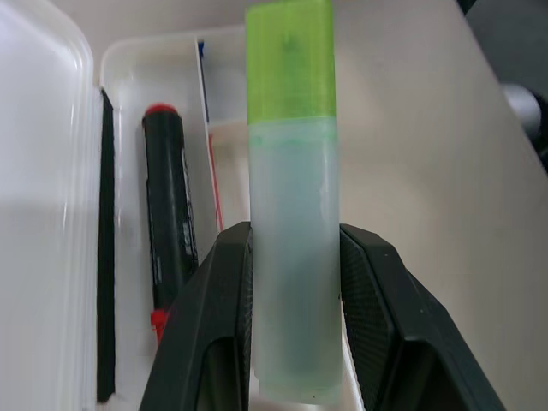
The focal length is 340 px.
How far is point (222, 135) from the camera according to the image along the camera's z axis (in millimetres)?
170

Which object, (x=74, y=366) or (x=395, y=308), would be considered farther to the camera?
(x=74, y=366)

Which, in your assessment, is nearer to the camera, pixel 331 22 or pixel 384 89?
pixel 331 22

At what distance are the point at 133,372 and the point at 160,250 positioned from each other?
0.147ft

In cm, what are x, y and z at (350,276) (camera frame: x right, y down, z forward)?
(1.9, 1.7, 8.3)

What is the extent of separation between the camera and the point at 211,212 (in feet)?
0.505

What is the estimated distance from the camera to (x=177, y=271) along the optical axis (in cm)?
12.8

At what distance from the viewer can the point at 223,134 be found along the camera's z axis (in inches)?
6.69

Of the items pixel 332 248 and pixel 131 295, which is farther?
pixel 131 295

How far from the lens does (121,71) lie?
17.9 centimetres

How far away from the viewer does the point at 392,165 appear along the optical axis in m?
0.165

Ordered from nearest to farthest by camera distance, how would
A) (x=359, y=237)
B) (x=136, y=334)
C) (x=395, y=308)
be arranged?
1. (x=395, y=308)
2. (x=359, y=237)
3. (x=136, y=334)

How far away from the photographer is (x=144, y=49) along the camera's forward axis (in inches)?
7.12

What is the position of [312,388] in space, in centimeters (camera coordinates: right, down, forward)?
(1.1, 5.1, 9.4)

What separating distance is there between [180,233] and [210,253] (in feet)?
0.209

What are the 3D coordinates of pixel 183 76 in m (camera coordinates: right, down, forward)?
(-0.049, -0.072, 0.185)

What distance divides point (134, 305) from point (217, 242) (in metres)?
0.070

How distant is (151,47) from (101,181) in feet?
0.284

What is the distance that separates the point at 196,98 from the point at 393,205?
0.115m

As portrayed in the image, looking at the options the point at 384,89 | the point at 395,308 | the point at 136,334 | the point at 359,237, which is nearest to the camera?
the point at 395,308

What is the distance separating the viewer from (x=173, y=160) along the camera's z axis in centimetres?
15.2

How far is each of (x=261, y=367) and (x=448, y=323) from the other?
56 mm

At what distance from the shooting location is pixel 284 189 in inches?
3.60
